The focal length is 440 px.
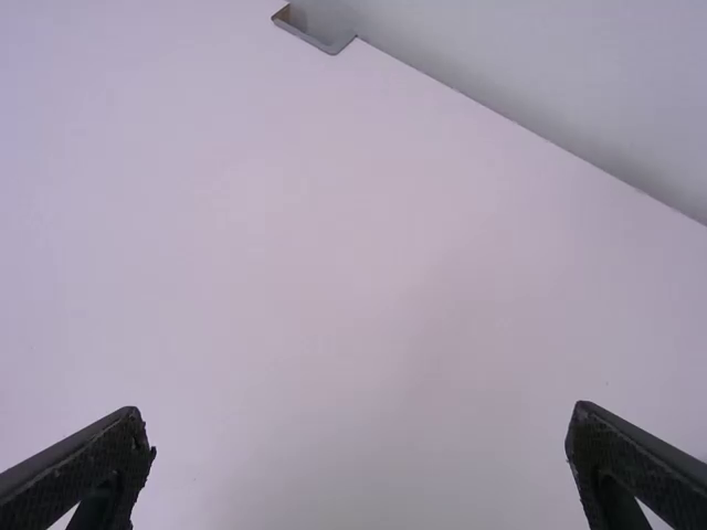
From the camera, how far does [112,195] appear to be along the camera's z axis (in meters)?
0.26

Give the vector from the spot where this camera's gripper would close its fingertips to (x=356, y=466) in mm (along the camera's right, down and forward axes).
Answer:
(0, 60, 113)

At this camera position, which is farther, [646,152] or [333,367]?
[646,152]

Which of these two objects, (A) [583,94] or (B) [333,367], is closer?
(B) [333,367]

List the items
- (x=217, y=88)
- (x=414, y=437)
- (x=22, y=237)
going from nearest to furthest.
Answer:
(x=414, y=437) < (x=22, y=237) < (x=217, y=88)

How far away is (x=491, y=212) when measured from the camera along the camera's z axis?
0.29m

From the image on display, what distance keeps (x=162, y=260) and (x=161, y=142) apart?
0.09 metres

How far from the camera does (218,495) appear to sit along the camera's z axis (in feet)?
0.64

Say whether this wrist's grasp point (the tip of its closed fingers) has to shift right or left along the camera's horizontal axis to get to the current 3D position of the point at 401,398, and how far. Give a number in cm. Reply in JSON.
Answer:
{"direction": "right", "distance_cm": 2.4}

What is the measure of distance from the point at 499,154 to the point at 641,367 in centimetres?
16.5

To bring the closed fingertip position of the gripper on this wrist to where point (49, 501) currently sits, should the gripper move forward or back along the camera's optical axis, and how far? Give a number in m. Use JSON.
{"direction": "back", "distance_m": 0.028}

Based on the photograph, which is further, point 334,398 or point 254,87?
point 254,87

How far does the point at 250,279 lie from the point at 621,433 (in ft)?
0.66

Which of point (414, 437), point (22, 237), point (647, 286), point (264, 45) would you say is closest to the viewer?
point (414, 437)

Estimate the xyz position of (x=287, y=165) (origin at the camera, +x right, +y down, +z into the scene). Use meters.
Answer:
(-0.044, -0.069, 0.283)

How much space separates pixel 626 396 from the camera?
0.787 ft

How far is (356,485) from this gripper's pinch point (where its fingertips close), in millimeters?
128

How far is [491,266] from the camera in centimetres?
26.7

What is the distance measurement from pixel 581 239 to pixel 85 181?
0.32 m

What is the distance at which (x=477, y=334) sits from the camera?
246 mm

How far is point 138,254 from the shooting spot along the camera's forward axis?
24.3 cm

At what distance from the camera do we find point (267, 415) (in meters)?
0.21

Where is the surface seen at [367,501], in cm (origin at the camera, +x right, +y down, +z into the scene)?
(0.6, 10.9, 20.2)

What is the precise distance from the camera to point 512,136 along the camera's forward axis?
1.049 feet

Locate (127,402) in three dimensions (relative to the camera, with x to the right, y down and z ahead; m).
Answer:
(-0.110, 0.064, 0.208)

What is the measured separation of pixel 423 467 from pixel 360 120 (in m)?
0.23

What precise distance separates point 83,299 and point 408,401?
7.06 inches
